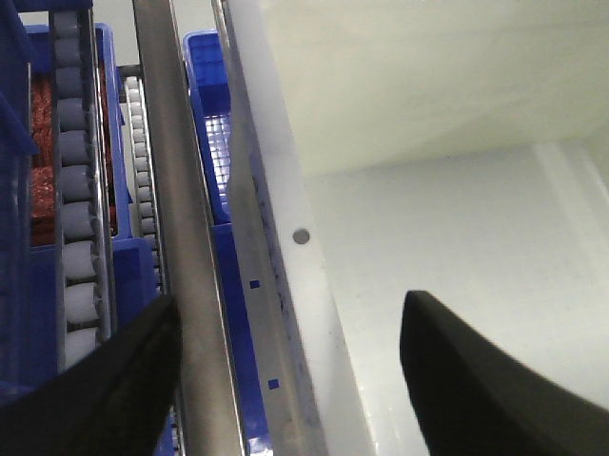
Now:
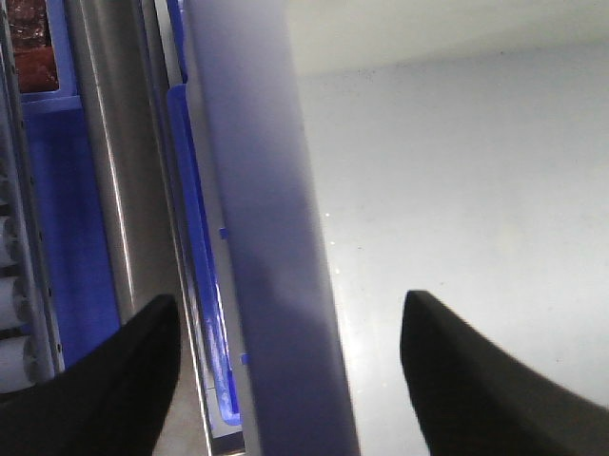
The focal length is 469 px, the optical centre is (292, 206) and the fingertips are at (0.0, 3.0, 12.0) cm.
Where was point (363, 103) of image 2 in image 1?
[349, 193]
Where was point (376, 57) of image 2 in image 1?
[354, 159]
